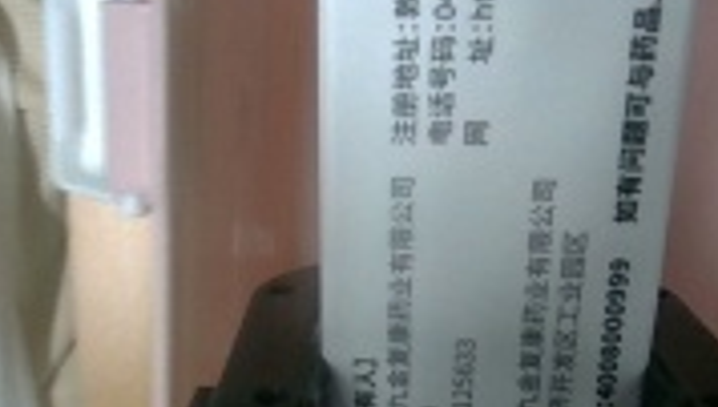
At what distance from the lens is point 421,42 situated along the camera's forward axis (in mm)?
76

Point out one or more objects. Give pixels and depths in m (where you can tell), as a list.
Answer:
- white latch [98,74]
- white carton [494,122]: 0.077 m

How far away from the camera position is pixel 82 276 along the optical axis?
295 mm

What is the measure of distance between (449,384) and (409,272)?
0.012m

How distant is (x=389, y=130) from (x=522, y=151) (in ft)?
0.039

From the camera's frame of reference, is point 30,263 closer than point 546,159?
No

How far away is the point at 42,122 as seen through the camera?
1.031 ft

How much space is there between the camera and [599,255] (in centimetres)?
7.9

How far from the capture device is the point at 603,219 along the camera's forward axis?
0.079 metres

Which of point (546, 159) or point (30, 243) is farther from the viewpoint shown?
point (30, 243)

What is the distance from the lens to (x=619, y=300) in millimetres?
80

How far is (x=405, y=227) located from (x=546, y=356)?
0.060 feet

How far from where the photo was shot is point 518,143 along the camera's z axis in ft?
0.254

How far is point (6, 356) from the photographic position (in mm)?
322

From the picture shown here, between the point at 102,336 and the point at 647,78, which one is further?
the point at 102,336

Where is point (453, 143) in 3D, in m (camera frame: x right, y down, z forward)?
(0.008, -0.005, 0.078)

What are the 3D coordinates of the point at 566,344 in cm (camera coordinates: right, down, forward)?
(2.0, 1.3, 8.1)

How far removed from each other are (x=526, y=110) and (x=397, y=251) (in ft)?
0.055
